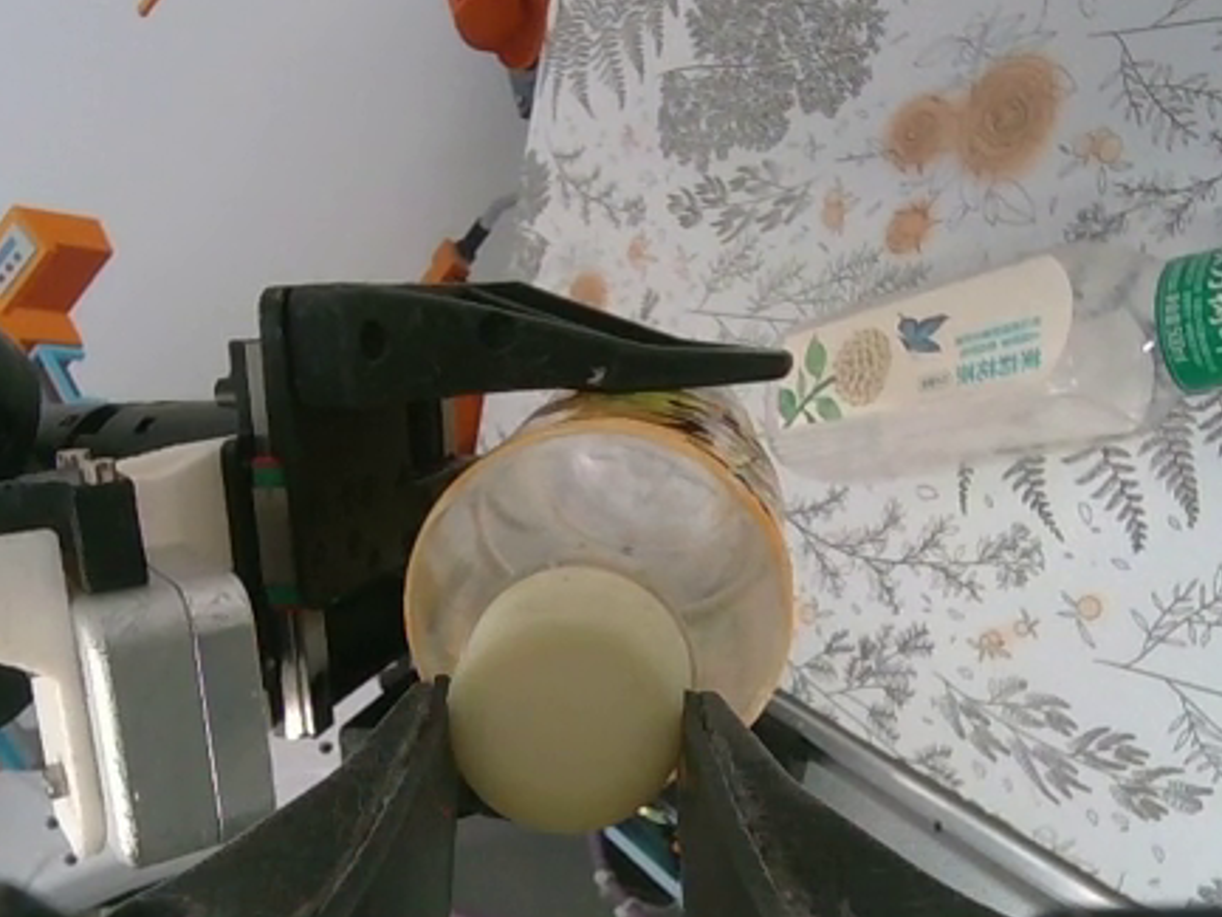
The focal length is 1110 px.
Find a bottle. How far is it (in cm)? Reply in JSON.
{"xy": [1071, 345], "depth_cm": 33.5}
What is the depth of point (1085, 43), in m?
0.392
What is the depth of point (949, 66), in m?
0.440
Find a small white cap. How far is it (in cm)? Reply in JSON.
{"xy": [574, 667], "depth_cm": 13.7}
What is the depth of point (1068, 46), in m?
0.397
